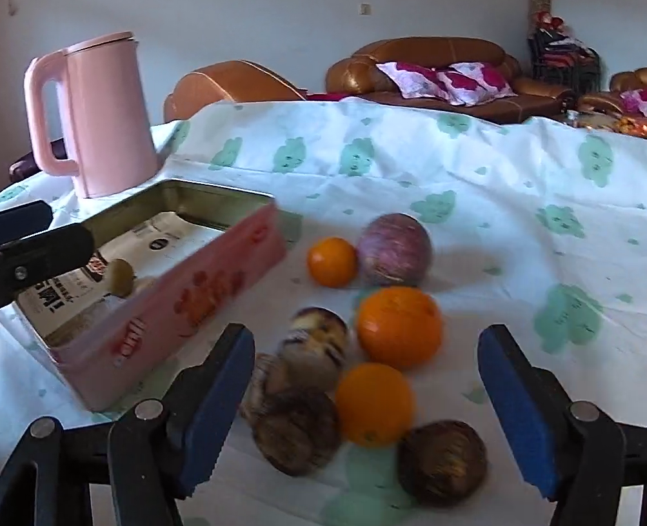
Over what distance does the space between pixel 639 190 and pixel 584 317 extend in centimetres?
24.0

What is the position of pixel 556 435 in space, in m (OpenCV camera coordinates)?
(0.046, 0.037, 0.065)

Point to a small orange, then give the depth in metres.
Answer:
(375,405), 0.158 metres

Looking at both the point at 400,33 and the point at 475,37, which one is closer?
the point at 400,33

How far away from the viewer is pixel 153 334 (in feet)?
0.712

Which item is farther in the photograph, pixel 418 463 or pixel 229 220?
pixel 229 220

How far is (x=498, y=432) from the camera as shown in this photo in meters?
0.163

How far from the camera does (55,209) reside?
0.465m

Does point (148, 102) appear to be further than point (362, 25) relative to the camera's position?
No

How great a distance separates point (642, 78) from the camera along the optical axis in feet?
8.210

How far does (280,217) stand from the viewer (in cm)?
36.4

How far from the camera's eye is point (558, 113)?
2746mm

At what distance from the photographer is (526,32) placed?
3.501 m

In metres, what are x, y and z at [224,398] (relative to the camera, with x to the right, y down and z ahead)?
(-0.025, 0.034, 0.092)

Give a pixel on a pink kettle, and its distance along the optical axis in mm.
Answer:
[97, 125], 446 mm

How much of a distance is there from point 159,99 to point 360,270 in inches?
95.10

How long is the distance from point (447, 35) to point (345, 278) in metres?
3.642

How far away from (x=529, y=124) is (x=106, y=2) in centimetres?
245.9

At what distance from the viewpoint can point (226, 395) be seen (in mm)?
94

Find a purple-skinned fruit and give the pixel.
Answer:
(397, 249)

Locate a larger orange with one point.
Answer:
(399,327)
